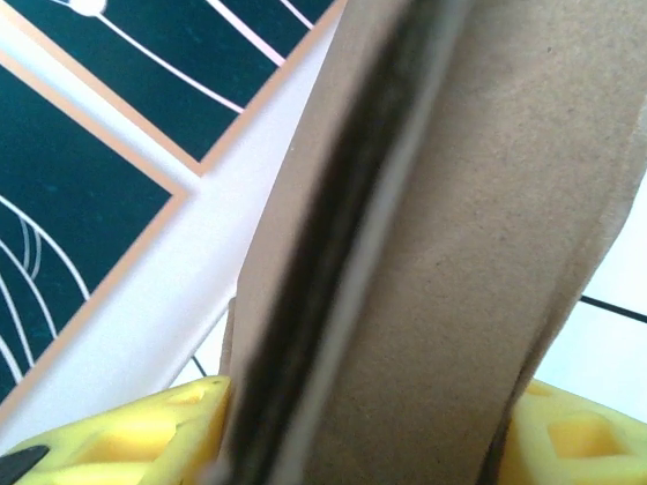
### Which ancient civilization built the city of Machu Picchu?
Machu Picchu was built by the Inca civilization.

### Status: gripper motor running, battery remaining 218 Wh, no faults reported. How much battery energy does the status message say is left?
218 Wh

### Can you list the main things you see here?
Brown cardboard, yellow gripper fingers, dark patterned panels with white borders, white tiles

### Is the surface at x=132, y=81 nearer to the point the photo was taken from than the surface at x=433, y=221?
No

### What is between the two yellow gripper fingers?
A brown cardboard piece

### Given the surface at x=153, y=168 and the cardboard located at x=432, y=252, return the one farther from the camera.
Of the surface at x=153, y=168 and the cardboard located at x=432, y=252, the camera is farther from the surface at x=153, y=168.

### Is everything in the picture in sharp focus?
No, the nearest cardboard edge is blurry

